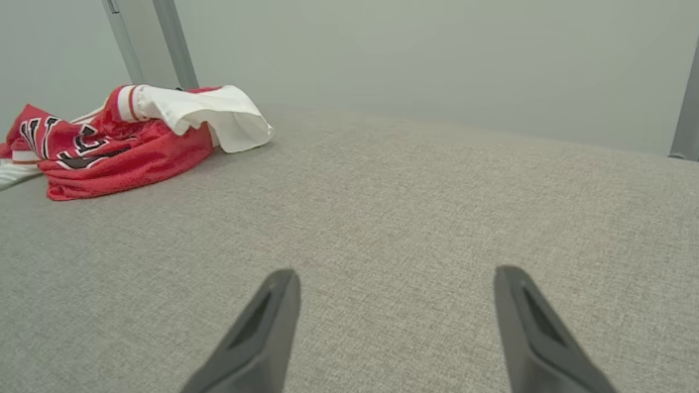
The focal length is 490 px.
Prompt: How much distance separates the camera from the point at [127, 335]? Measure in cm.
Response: roughly 27 centimetres

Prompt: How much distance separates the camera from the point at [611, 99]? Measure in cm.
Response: roughly 61 centimetres

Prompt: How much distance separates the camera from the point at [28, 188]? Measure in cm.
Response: roughly 47 centimetres

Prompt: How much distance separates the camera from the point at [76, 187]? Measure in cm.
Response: roughly 43 centimetres

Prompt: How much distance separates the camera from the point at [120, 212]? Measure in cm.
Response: roughly 39 centimetres

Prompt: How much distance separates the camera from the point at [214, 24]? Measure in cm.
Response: roughly 96 centimetres

